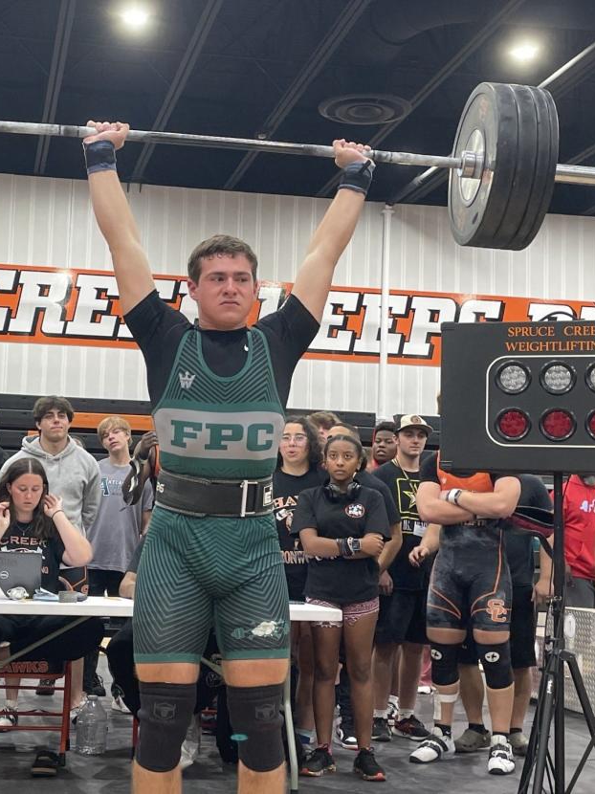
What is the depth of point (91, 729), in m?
4.363
